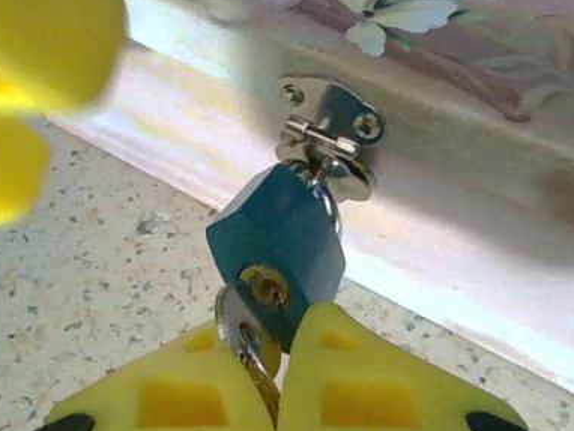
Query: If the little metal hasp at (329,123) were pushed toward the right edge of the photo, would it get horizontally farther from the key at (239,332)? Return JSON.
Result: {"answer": "yes"}
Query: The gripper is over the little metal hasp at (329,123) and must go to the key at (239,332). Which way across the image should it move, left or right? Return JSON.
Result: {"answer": "left"}
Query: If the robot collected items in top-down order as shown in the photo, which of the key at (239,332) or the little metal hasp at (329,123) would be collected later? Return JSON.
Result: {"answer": "the key"}
